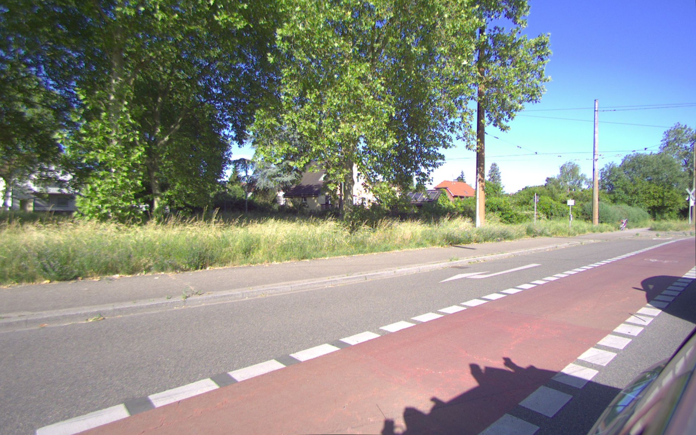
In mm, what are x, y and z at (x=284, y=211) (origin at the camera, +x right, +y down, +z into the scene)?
(-7098, -263, 43159)

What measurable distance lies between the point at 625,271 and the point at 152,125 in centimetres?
2308

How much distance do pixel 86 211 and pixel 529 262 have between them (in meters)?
14.2

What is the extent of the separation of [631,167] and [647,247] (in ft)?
155

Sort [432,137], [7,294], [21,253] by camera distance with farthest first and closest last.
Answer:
[432,137], [21,253], [7,294]

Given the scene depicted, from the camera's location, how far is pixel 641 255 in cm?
1274

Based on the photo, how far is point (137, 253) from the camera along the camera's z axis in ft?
26.4

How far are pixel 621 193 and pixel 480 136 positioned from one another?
42.6 m

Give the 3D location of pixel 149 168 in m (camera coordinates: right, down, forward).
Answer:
(-11.06, -2.49, 20.53)

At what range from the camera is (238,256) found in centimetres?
928

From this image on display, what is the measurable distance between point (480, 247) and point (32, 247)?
44.1 ft

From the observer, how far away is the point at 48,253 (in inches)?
277

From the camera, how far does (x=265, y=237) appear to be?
11279 millimetres

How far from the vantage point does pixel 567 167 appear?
69.6m

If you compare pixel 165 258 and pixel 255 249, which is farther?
pixel 255 249

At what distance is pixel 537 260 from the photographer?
11.3 meters

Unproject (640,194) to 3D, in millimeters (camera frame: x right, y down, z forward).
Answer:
(39842, -2452, 48278)

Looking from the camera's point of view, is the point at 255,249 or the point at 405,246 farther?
the point at 405,246

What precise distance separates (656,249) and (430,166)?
32.2 feet

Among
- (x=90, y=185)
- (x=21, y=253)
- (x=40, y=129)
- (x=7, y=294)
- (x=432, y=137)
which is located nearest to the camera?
(x=7, y=294)

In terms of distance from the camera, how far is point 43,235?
715cm

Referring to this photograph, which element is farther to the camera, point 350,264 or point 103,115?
point 103,115

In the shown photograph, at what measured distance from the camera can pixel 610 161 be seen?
5426 cm
